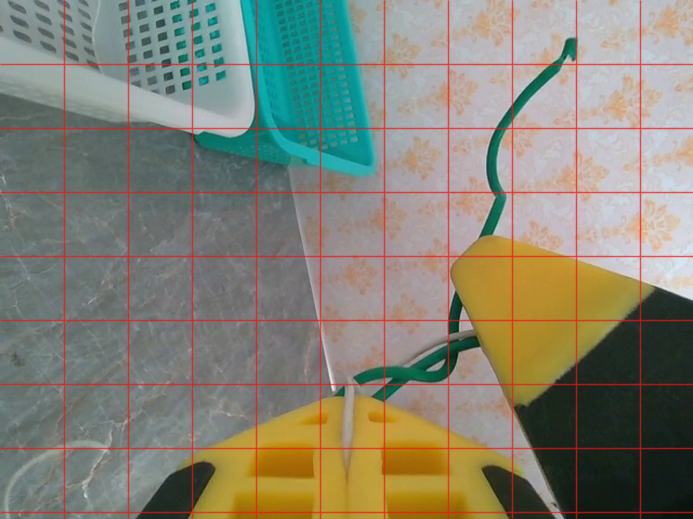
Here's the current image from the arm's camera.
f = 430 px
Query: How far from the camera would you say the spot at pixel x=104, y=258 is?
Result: Looks like 30.1 cm.
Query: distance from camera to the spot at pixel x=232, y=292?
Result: It's 42.2 cm away.
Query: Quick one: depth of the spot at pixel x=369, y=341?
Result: About 64.1 cm from the camera.
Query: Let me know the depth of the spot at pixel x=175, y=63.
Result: Estimated at 31.9 cm.
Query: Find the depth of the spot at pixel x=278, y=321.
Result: It's about 48.5 cm away.
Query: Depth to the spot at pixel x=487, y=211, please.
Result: Roughly 55.5 cm.
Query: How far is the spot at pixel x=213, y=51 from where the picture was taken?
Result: Maybe 31.5 cm.
